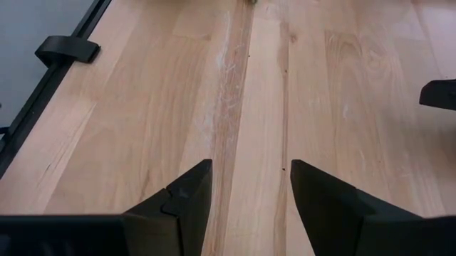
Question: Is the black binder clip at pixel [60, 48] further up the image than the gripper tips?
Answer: yes

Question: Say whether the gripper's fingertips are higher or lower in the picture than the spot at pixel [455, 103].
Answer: lower

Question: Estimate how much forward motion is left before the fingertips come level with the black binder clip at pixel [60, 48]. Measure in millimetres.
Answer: 159 mm

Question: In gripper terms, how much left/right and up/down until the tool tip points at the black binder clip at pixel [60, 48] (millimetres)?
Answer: 188 mm left; 51 mm up

